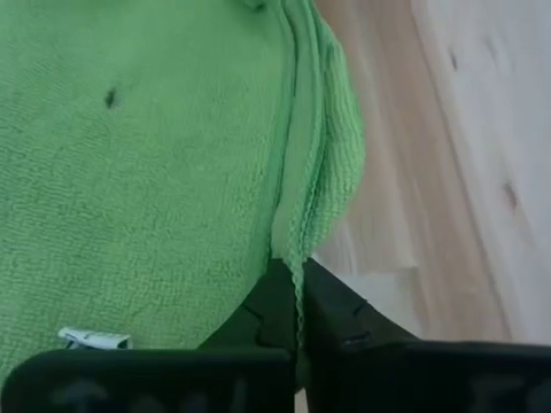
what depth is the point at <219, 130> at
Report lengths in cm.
The range from the camera to the point at <219, 130> is 15.2 cm.
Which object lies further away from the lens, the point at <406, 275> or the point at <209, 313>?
In this photo, of the point at <406, 275> and the point at <209, 313>, the more distant one is the point at <406, 275>.
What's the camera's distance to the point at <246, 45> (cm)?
The distance from the camera to the point at <246, 45> comes out to 16.5 cm.
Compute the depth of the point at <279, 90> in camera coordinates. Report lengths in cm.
The point at <279, 90> lies at roughly 16.0 cm from the camera.
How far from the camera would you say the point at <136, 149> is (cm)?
The picture puts the point at <136, 149> at a depth of 14.4 cm.
